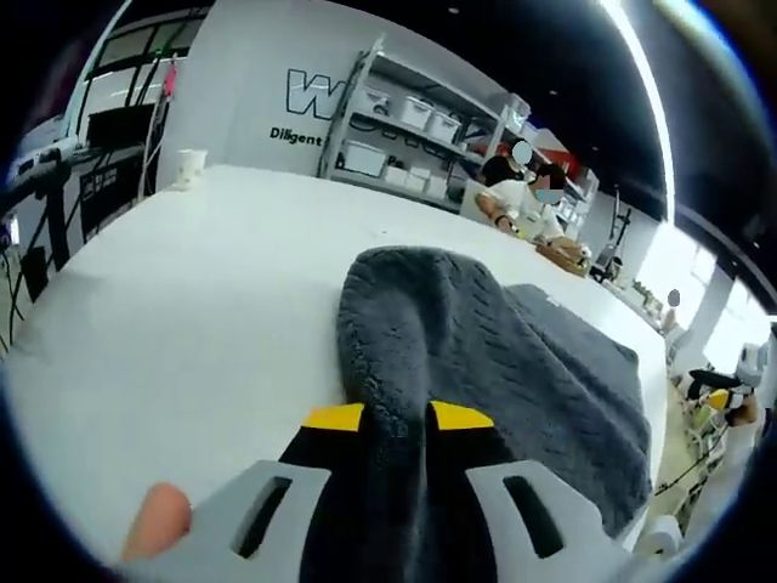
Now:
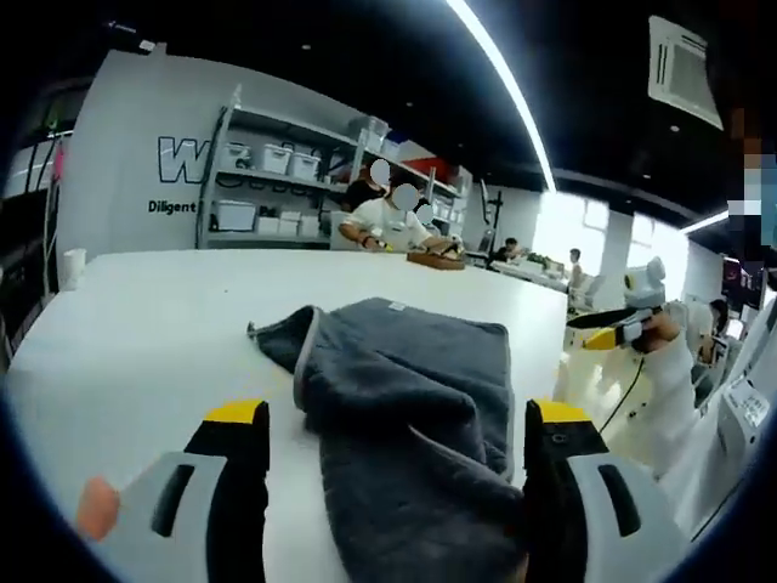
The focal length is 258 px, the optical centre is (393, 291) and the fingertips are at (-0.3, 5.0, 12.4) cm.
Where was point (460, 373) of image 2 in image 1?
[617, 393]
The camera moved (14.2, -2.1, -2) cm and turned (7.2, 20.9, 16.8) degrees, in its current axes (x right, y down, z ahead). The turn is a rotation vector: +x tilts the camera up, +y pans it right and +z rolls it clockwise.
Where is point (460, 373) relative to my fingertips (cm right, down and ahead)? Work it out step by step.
In image 1: (617, 393)
Lens distortion: too large to triangulate
Depth ~ 32.9 cm
Right of the camera ~ 9.1 cm
Down from the camera ~ 11.2 cm
Offset = (right, down, depth) - fingertips = (9.1, 11.2, 32.9) - (-0.3, 5.0, 12.4) = (9.4, 6.2, 20.5) cm
If I closed now, would that point be between the fingertips? no
